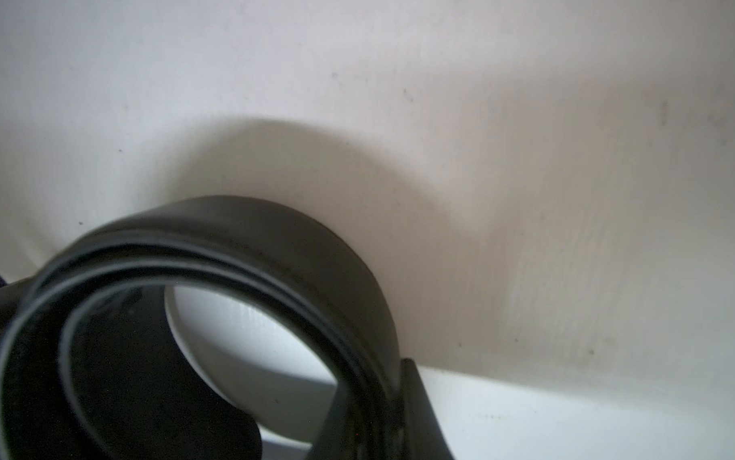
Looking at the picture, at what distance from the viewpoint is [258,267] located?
2.72 inches

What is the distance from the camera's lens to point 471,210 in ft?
0.28

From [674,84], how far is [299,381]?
0.509ft

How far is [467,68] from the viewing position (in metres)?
0.07

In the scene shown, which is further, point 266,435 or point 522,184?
point 266,435

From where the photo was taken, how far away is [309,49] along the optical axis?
0.08 m

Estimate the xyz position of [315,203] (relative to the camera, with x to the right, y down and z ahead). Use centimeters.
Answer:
(-1.7, -0.8, 9.1)

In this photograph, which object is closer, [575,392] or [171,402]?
[575,392]

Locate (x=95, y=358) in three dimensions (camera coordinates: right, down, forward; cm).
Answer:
(-9.8, 4.3, 10.2)

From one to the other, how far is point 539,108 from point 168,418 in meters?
0.17

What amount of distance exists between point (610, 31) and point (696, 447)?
14.1 centimetres

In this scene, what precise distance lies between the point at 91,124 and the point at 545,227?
0.15 metres

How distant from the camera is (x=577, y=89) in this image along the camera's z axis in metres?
0.07

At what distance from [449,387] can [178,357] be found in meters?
0.12

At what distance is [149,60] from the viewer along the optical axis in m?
0.09

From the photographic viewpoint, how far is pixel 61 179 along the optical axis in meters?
0.10

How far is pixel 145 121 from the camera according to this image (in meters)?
0.09

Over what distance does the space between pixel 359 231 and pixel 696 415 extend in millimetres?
135

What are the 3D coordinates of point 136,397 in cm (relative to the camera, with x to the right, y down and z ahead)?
(-9.4, 6.4, 11.5)

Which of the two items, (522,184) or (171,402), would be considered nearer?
(522,184)

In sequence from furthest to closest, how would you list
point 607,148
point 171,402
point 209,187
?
point 171,402
point 209,187
point 607,148

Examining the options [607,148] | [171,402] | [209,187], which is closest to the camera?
[607,148]

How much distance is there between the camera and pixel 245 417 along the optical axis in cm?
13.1
